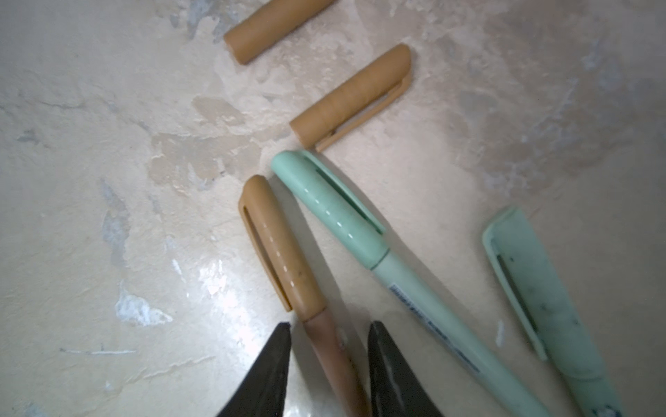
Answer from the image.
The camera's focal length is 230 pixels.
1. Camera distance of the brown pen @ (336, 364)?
3.6 inches
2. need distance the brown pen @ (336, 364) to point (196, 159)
4.2 inches
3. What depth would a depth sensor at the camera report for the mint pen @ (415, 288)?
3.5 inches
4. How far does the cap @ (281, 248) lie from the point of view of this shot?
3.7 inches
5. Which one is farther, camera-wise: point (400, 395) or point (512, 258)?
point (512, 258)
